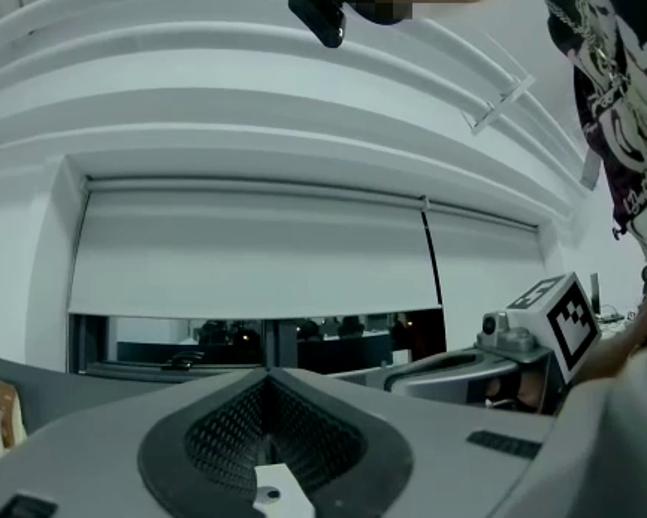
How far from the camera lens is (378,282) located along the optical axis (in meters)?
1.062

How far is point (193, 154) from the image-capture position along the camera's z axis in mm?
707

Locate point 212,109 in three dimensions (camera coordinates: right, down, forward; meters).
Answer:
(-0.402, -0.600, 0.717)

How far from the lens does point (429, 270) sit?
1.205 m

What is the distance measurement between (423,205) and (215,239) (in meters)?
1.118

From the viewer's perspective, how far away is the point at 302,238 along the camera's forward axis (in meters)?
0.972

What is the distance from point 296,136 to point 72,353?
129.7cm

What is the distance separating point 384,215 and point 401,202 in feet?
0.450

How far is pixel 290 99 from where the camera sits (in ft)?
2.536

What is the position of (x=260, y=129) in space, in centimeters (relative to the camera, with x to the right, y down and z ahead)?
(-24.2, -55.7, 85.3)

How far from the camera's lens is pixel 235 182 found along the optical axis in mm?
880

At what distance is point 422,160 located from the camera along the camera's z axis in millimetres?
1101

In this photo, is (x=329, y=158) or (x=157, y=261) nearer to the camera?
(x=157, y=261)

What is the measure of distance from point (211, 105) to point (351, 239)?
82.9 cm

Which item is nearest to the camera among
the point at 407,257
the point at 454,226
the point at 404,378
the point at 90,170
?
the point at 404,378

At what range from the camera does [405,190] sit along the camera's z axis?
1.188m

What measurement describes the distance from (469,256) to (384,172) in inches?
32.37

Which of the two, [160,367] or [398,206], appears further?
[398,206]

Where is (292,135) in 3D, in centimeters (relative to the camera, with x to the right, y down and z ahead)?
(-11.0, -51.0, 85.6)

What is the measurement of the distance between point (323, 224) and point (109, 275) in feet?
3.082

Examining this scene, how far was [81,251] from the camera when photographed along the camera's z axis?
1.920 feet

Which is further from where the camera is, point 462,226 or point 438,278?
point 462,226

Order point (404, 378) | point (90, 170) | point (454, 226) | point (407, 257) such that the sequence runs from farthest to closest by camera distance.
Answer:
point (454, 226) > point (407, 257) > point (90, 170) > point (404, 378)
